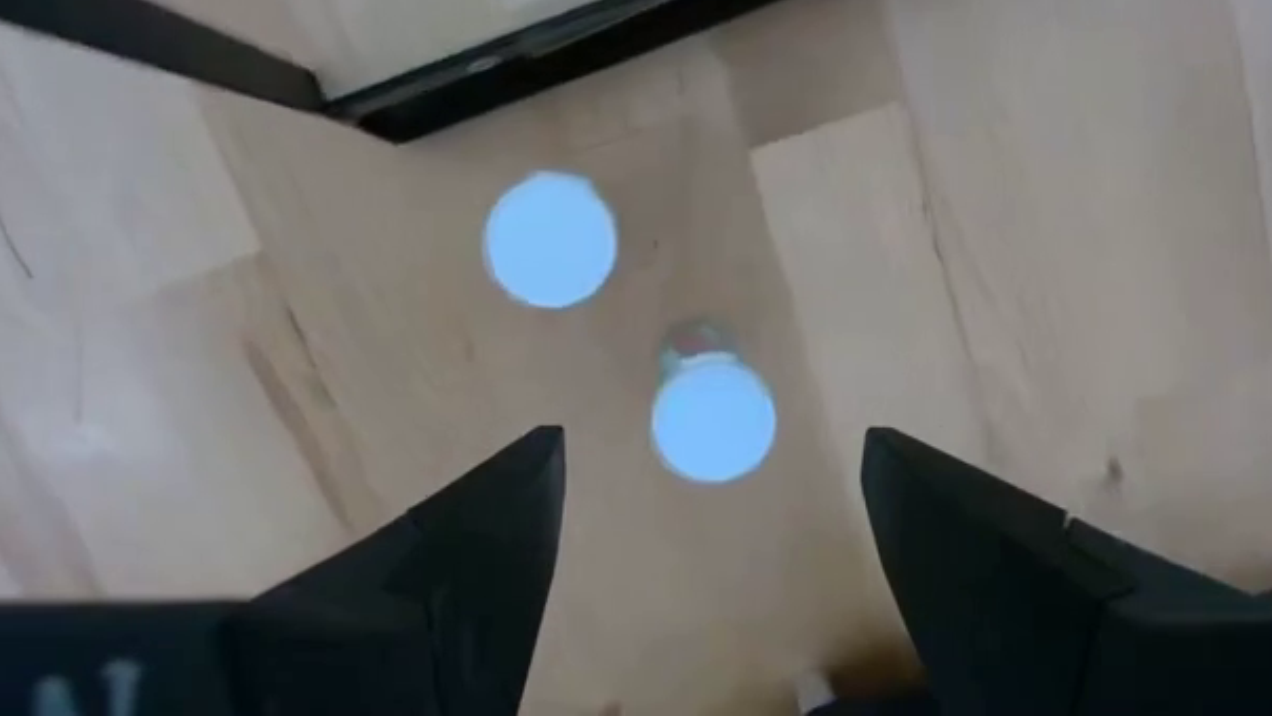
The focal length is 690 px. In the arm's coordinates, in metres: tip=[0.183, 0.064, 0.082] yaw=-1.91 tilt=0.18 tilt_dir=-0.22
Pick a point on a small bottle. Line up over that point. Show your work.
Small bottle: at (714, 422)
Where the gripper would land: (717, 395)
Gap right in the image ~ -0.001 m
Gap up in the image ~ -0.006 m
Image right, in the arm's axes = (cos(yaw), sin(yaw)) = (cos(-1.91), sin(-1.91)) = (-0.333, -0.943)
Image up, in the arm's axes = (-sin(yaw), cos(yaw)) = (0.943, -0.333)
Move = gap right * image right + gap up * image up = -0.001 * (-0.333, -0.943) + (-0.006) * (0.943, -0.333) = (-0.005, 0.003) m
Target = tip + move = (0.183, 0.064) + (-0.005, 0.003) = (0.178, 0.067) m
Length of the move = sqrt((-0.005)**2 + 0.003**2) = 0.006 m
Lined up before moving (within 0.02 m)? 0.006 < 0.02, so yes
